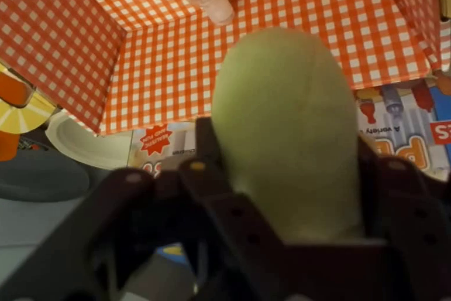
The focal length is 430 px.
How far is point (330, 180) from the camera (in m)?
0.127
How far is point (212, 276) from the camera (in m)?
0.097
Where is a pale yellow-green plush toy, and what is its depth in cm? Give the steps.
Location: (282, 101)
Edges: (219, 141), (356, 129)
Span in pixels = √((356 − 219)² + (141 − 129)²) = 138 px
Actual span ≈ 4.4 cm
Depth = focal length × actual span / span in pixels = 430 × 4.4 / 138 = 13.7 cm
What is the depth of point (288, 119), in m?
0.133
